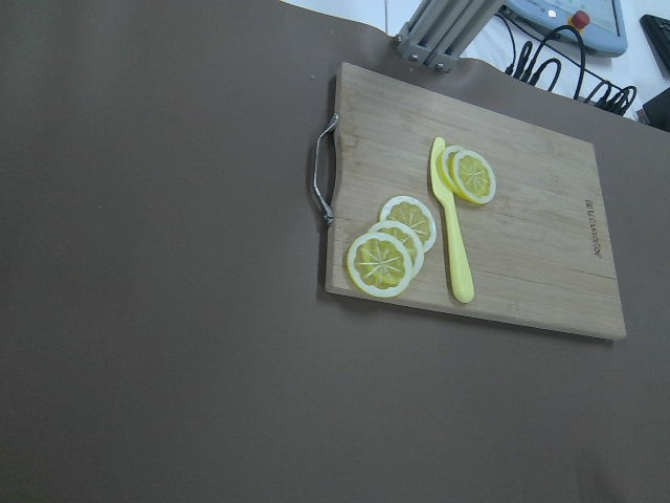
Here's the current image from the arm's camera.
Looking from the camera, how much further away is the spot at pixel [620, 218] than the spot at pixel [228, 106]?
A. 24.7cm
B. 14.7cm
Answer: B
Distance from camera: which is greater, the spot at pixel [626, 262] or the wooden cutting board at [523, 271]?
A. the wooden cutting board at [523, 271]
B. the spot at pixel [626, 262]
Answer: B
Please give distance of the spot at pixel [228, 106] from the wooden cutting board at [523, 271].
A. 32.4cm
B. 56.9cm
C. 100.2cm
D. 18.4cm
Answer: A
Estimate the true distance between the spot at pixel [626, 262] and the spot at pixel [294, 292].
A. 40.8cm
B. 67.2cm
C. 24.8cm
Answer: A
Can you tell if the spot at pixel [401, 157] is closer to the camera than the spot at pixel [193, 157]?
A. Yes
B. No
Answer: B
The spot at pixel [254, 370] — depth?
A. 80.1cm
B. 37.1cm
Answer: B
